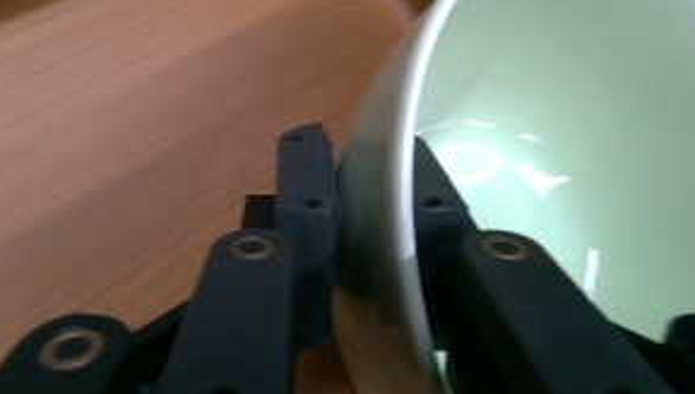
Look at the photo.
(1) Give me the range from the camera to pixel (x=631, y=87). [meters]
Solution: 0.131
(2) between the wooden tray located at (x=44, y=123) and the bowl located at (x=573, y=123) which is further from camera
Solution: bowl
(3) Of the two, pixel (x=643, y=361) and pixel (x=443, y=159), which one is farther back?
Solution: pixel (x=443, y=159)
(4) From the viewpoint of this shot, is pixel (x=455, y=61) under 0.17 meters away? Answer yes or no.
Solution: Yes.
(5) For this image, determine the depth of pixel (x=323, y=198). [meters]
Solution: 0.081
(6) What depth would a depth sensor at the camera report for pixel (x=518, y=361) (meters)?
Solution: 0.058
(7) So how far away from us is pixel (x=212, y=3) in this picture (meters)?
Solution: 0.131
